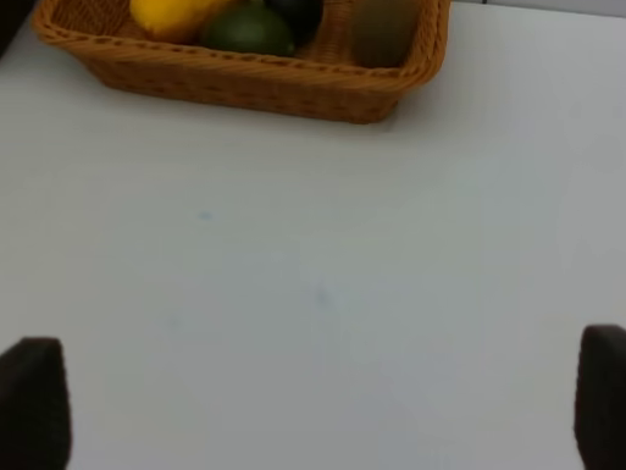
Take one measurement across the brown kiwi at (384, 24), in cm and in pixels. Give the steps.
Physical size ≈ 5.0 cm
Edges: (352, 24), (416, 24)
Size in pixels = 416 − 352 = 64 px
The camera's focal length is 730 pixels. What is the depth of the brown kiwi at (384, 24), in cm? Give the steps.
Depth = focal length × physical size / size in pixels = 730 × 5.0 / 64 = 57.0 cm
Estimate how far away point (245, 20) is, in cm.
53.6
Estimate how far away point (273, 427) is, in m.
0.390
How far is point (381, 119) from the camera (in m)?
0.548
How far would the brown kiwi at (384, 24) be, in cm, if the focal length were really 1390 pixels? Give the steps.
Depth = focal length × physical size / size in pixels = 1390 × 5.0 / 64 = 108.6 cm
